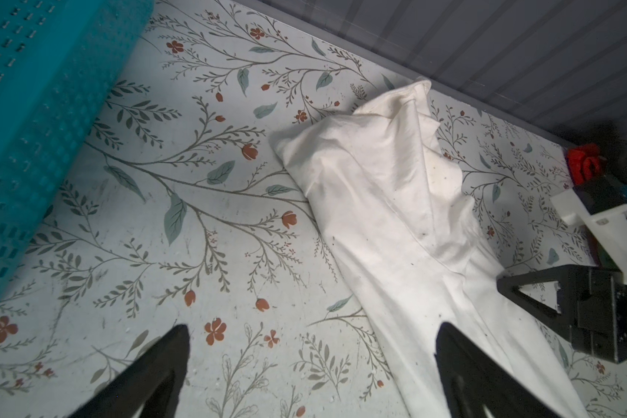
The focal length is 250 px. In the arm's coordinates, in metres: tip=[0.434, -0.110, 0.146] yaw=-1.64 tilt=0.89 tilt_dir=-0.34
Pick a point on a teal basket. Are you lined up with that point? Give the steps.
Teal basket: at (55, 68)
Where the gripper would land if it went straight down: (258, 320)
Offset right in the image ≈ -0.117 m
Offset up in the image ≈ 0.106 m
Image right, in the arm's axes = (cos(yaw), sin(yaw)) = (cos(-1.64), sin(-1.64)) = (-0.069, -0.998)
Image up, in the arm's axes = (-sin(yaw), cos(yaw)) = (0.998, -0.069)
Move = offset right × image right + offset up × image up = -0.117 × (-0.069, -0.998) + 0.106 × (0.998, -0.069) = (0.114, 0.109) m
Target = tip + move = (0.434, -0.110) + (0.114, 0.109) = (0.548, -0.001) m
Length of the move = √(0.114² + 0.109²) = 0.158 m
Lined up (within 0.02 m)? 0.158 ≥ 0.02, so no
